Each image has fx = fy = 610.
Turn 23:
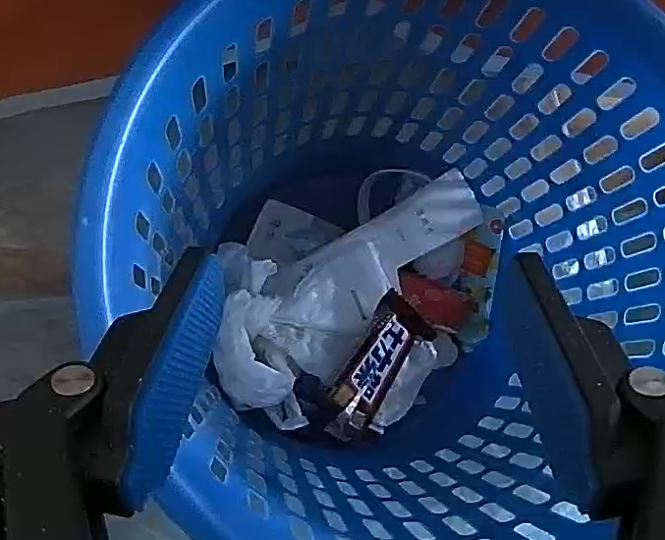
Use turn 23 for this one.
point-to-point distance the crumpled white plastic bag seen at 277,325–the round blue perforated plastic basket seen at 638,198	20.3 cm.
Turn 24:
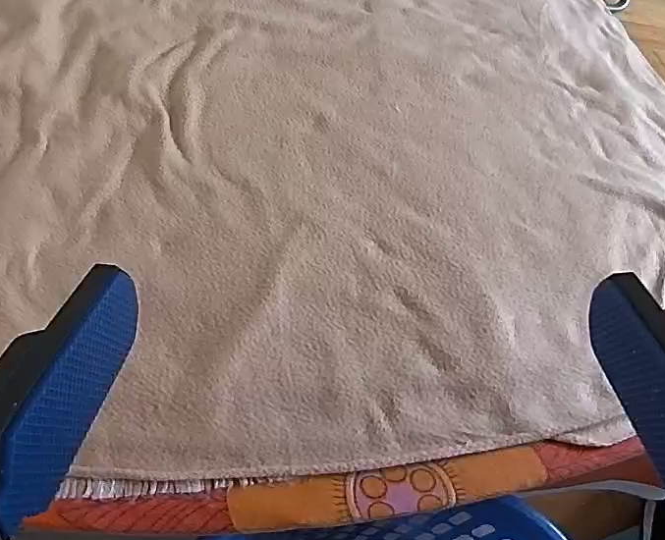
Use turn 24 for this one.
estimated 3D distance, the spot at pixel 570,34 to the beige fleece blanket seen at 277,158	35.1 cm.
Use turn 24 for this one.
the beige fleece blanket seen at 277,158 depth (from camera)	35.9 cm.
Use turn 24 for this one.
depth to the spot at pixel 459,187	37.9 cm.
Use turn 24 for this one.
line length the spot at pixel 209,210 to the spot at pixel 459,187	15.8 cm.
